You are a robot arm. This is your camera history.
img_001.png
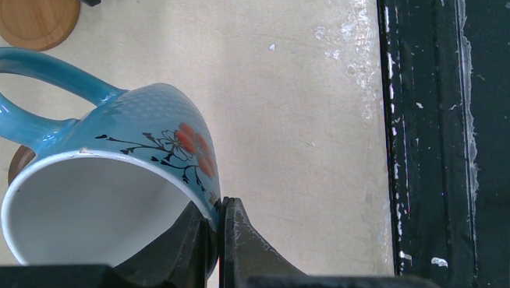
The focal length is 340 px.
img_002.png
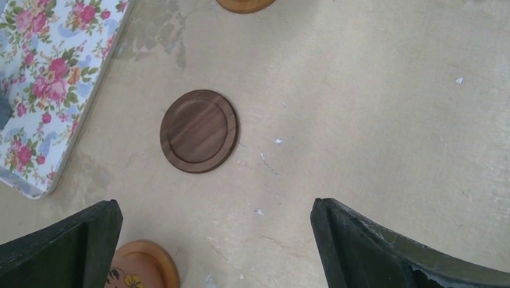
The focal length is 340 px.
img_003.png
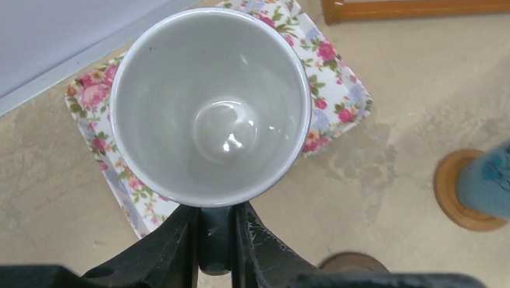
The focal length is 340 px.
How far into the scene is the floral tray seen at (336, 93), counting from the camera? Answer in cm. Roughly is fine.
Close to 40 centimetres.
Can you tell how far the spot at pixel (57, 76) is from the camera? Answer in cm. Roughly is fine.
The camera is 40 centimetres from the spot at pixel (57, 76).
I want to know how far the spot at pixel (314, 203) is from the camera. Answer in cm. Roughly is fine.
Around 36 centimetres.
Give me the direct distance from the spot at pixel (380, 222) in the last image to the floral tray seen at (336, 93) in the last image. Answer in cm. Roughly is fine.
Approximately 15 centimetres.
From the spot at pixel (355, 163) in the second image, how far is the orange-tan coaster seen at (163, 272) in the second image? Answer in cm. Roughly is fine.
Close to 22 centimetres.
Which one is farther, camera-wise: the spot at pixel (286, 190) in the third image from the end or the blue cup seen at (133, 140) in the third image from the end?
I think the spot at pixel (286, 190) in the third image from the end.
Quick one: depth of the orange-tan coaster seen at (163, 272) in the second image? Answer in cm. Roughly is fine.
Its depth is about 33 centimetres.
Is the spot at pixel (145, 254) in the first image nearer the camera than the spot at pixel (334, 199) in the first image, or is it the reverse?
The spot at pixel (145, 254) in the first image is closest.
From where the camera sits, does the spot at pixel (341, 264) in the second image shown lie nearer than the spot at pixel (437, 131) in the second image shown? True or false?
True.
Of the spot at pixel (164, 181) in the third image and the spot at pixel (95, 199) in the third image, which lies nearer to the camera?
The spot at pixel (164, 181) in the third image, I think.
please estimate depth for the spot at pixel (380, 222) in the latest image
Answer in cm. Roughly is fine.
36 centimetres.
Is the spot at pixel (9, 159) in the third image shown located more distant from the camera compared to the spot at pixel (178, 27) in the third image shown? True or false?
True.
